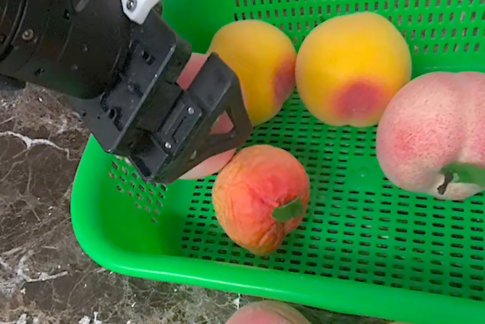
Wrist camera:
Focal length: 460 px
(1) How wide is the orange-red peach at (262,184), so I know how far to open the claw?
Solution: 0.067 m.
(2) Range to the orange-red peach at (262,184)?
Solution: 0.304 m.
